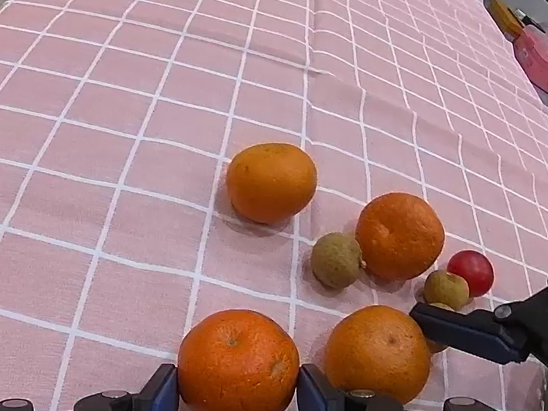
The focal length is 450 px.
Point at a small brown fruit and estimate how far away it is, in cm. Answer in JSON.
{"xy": [336, 260], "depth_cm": 21.1}
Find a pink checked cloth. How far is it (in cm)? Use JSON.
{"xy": [94, 152], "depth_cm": 22.4}
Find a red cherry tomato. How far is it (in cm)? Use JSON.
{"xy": [470, 272], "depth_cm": 23.8}
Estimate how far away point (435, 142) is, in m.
0.326
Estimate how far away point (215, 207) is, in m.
0.229
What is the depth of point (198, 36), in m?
0.301
